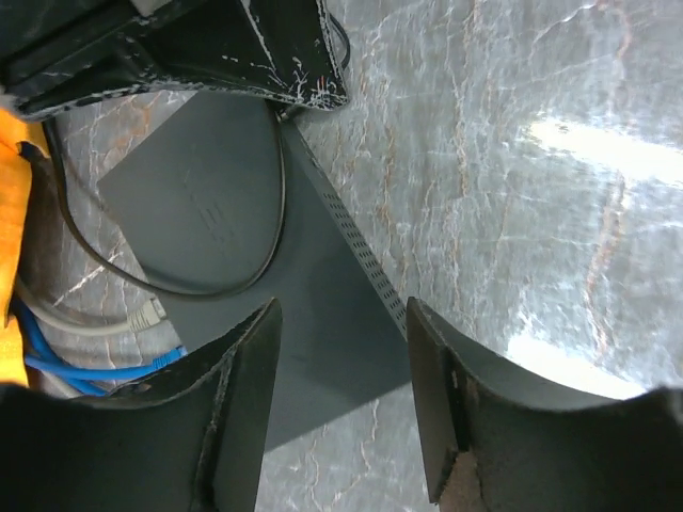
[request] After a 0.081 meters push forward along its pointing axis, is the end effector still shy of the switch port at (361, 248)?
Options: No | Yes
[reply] No
